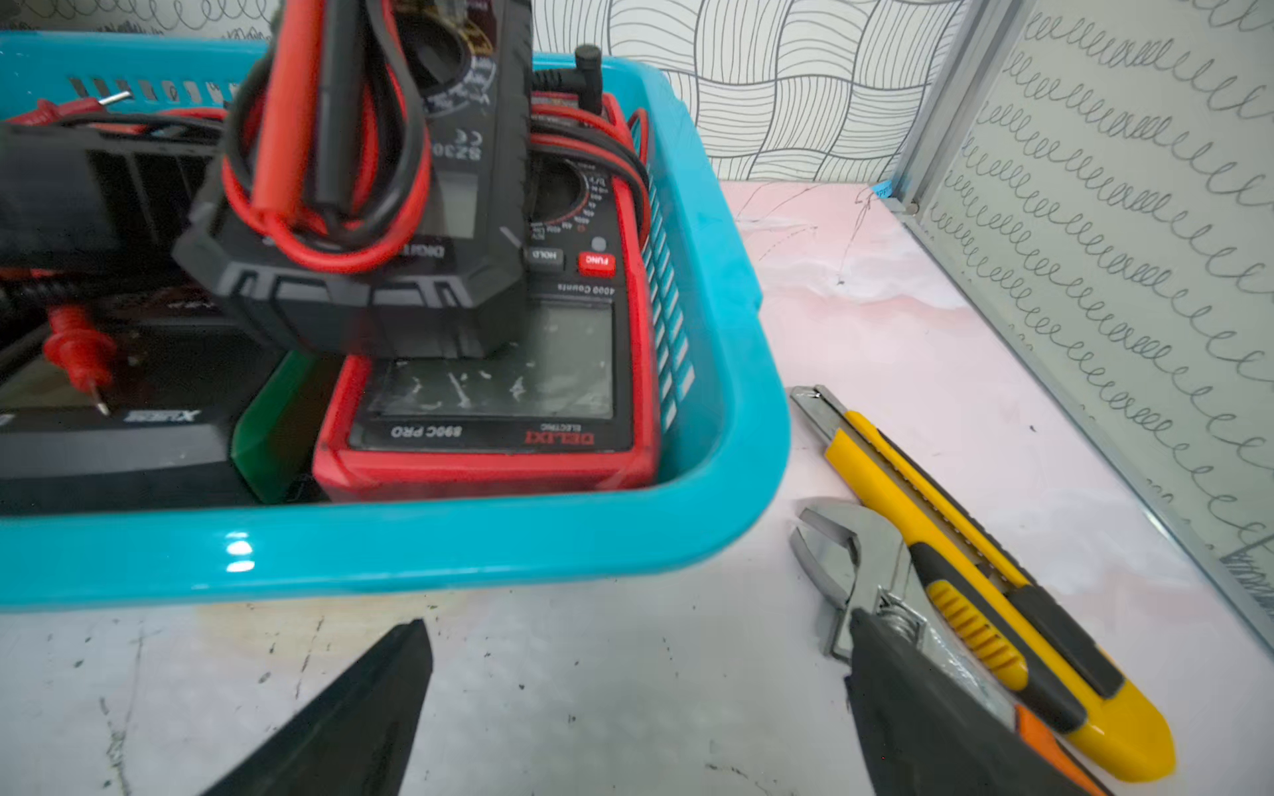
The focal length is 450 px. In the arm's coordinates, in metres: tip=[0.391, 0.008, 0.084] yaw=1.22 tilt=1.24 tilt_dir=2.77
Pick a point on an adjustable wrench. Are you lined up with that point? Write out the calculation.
Adjustable wrench: pixel (882, 563)
Where the gripper would land, going straight down: (634, 645)
Gap right in the image ~ 0.097 m
Gap up in the image ~ 0.045 m
Image right, in the arm's axes = (cos(yaw), sin(yaw)) = (cos(1.22), sin(1.22)) = (0.344, 0.939)
Image up, in the arm's axes = (-sin(yaw), cos(yaw)) = (-0.939, 0.344)
Move = gap right * image right + gap up * image up = 0.097 * (0.344, 0.939) + 0.045 * (-0.939, 0.344) = (-0.009, 0.107) m
New position = tip + move = (0.391, 0.008) + (-0.009, 0.107) = (0.382, 0.115) m
Distance to move = sqrt((-0.009)**2 + 0.107**2) = 0.107 m
Lined up (within 0.02 m)? 0.107 >= 0.02, so no
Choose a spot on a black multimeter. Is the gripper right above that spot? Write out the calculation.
Black multimeter: pixel (359, 284)
Where the gripper would land, going straight down: (634, 645)
Gap right in the image ~ -0.059 m
Gap up in the image ~ 0.044 m
Image right, in the arm's axes = (cos(yaw), sin(yaw)) = (cos(1.22), sin(1.22)) = (0.344, 0.939)
Image up, in the arm's axes = (-sin(yaw), cos(yaw)) = (-0.939, 0.344)
Move = gap right * image right + gap up * image up = -0.059 * (0.344, 0.939) + 0.044 * (-0.939, 0.344) = (-0.062, -0.040) m
New position = tip + move = (0.391, 0.008) + (-0.062, -0.040) = (0.329, -0.032) m
Distance to move = sqrt((-0.062)**2 + (-0.040)**2) = 0.074 m
Lined up (within 0.02 m)? 0.074 >= 0.02, so no
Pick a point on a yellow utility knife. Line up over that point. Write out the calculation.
Yellow utility knife: pixel (965, 552)
Where the gripper would land, going straight down: (634, 645)
Gap right in the image ~ 0.133 m
Gap up in the image ~ 0.051 m
Image right, in the arm's axes = (cos(yaw), sin(yaw)) = (cos(1.22), sin(1.22)) = (0.344, 0.939)
Image up, in the arm's axes = (-sin(yaw), cos(yaw)) = (-0.939, 0.344)
Move = gap right * image right + gap up * image up = 0.133 * (0.344, 0.939) + 0.051 * (-0.939, 0.344) = (-0.002, 0.142) m
New position = tip + move = (0.391, 0.008) + (-0.002, 0.142) = (0.389, 0.150) m
Distance to move = sqrt((-0.002)**2 + 0.142**2) = 0.142 m
Lined up to begin with (within 0.02 m)? 0.142 >= 0.02, so no
